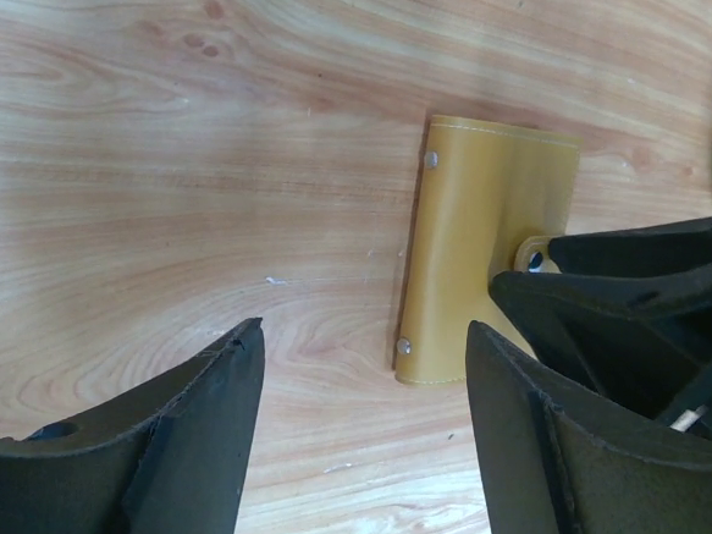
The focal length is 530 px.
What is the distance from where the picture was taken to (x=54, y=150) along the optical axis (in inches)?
5.51

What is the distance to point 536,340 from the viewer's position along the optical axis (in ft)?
0.63

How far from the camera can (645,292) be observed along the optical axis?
0.457 ft

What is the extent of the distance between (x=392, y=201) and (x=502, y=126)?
5.0 centimetres

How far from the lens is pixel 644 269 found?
18.3 cm

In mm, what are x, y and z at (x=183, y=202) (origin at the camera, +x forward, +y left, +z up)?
(160, 52, 19)

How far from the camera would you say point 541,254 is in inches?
8.54

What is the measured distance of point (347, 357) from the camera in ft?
0.68

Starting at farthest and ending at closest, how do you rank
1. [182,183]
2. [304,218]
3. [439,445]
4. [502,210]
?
[439,445] → [502,210] → [304,218] → [182,183]

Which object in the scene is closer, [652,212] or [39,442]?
[39,442]

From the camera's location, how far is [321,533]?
0.728ft

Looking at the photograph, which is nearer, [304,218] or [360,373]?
[304,218]

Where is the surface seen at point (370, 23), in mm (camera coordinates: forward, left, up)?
(177, -5, 81)

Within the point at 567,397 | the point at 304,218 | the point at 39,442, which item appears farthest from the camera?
the point at 304,218

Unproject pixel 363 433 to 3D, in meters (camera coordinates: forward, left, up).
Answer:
(0.220, -0.003, -0.069)

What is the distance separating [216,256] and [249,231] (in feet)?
0.04

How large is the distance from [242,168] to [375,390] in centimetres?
10.6

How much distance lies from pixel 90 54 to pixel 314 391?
132mm

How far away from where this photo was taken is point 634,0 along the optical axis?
24.0cm

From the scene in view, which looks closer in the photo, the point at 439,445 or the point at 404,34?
the point at 404,34

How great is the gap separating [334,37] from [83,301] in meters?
0.11

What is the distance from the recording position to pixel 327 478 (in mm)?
216
